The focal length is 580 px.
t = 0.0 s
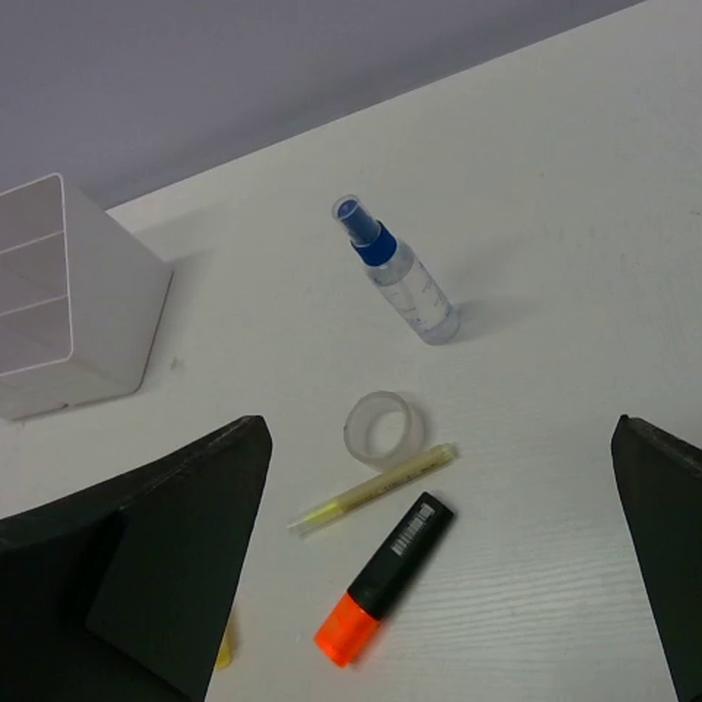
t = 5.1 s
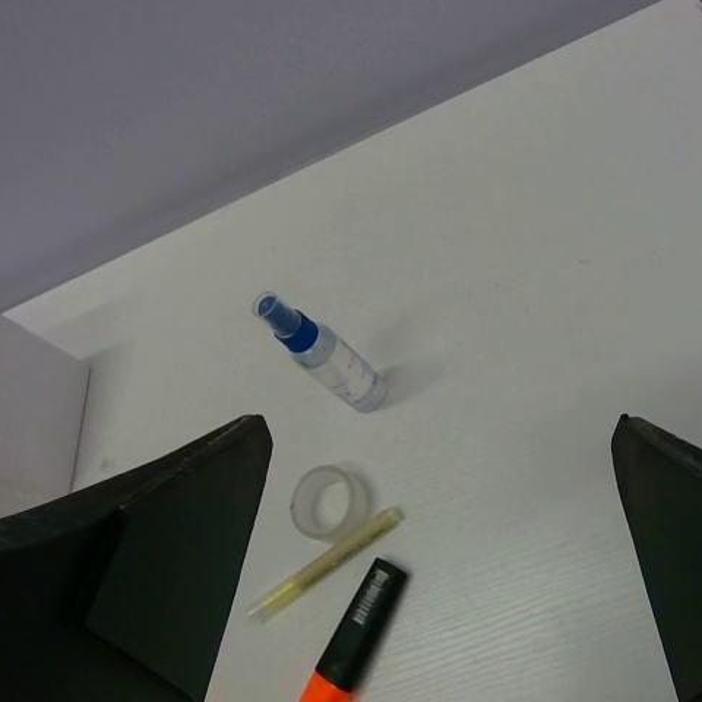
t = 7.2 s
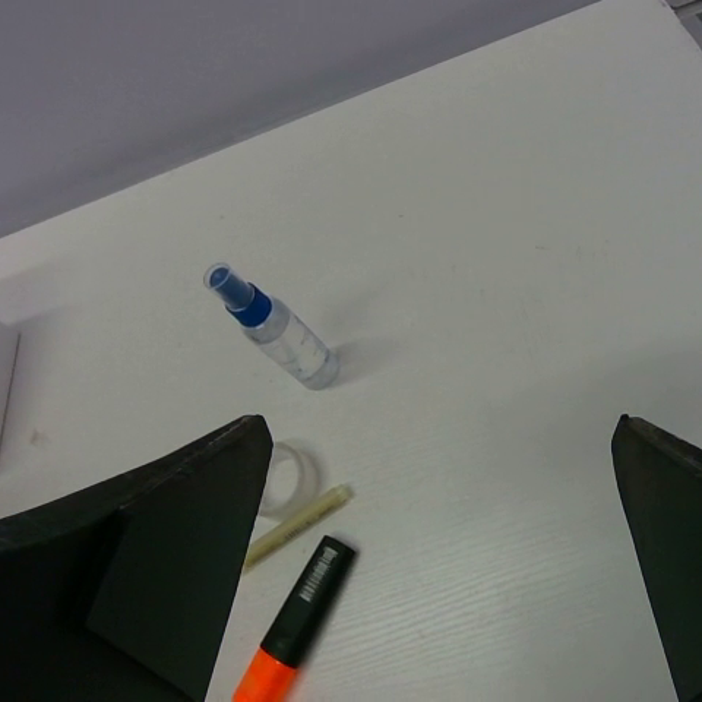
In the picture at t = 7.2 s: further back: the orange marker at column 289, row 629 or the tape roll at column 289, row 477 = tape roll
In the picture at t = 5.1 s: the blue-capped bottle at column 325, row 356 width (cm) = 2.9
